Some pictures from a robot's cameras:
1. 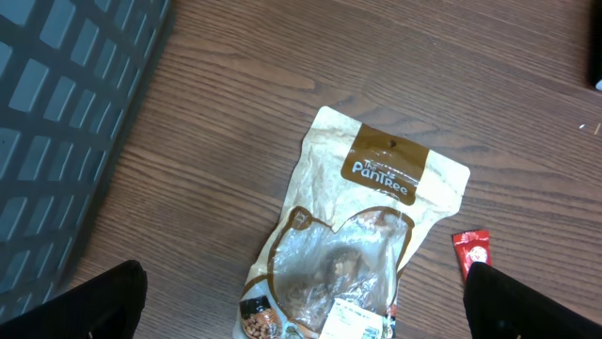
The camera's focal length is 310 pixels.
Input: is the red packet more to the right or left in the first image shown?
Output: right
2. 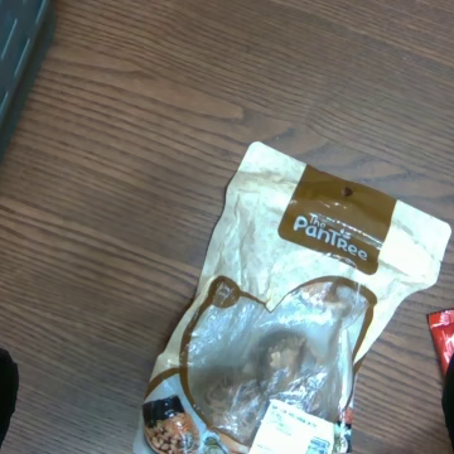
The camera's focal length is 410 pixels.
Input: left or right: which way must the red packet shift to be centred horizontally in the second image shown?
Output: left
